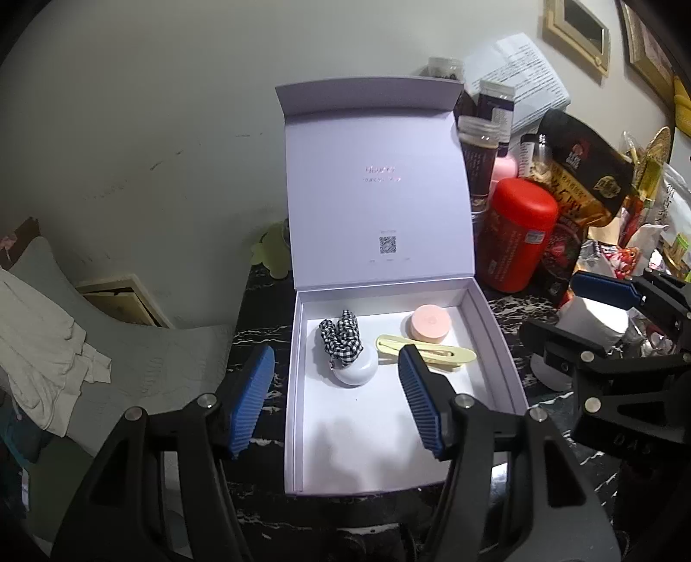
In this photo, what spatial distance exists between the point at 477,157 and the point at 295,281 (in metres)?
0.278

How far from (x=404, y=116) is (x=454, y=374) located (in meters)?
0.319

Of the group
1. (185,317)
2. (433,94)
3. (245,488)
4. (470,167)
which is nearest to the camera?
(245,488)

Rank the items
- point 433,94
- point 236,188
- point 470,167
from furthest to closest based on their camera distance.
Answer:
1. point 236,188
2. point 470,167
3. point 433,94

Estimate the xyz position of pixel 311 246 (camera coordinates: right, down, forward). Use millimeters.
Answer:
(-30, -35, 303)

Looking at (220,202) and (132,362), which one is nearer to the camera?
(220,202)

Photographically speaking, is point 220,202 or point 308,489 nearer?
point 308,489

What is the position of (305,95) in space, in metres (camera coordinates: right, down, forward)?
(-0.037, -0.213, 0.257)

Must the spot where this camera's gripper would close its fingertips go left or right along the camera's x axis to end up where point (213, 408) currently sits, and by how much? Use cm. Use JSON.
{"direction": "left", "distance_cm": 3.8}

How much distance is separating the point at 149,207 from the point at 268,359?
0.567 m

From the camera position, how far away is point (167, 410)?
0.503 meters

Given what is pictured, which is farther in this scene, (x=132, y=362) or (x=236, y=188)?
(x=132, y=362)

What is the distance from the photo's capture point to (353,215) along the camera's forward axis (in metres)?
0.298

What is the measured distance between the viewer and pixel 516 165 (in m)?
0.321

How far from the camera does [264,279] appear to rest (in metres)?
0.415

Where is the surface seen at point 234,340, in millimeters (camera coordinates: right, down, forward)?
(-139, 85, 335)

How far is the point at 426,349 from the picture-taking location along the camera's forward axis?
27.5 cm

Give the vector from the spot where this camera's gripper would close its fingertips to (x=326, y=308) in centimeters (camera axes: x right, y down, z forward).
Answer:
(-1.3, 0.3, 19.9)

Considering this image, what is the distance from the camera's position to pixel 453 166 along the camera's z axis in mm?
289

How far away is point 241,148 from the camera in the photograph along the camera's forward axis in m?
0.415

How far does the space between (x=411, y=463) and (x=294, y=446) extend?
4.57 inches

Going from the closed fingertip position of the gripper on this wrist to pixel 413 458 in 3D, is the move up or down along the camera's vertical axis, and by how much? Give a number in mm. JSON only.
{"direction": "down", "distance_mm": 144}

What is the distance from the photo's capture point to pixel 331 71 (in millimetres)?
331

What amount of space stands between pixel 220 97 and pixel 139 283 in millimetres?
571

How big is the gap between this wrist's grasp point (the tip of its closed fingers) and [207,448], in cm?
8.5

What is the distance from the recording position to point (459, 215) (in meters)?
0.295

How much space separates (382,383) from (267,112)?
43.9cm
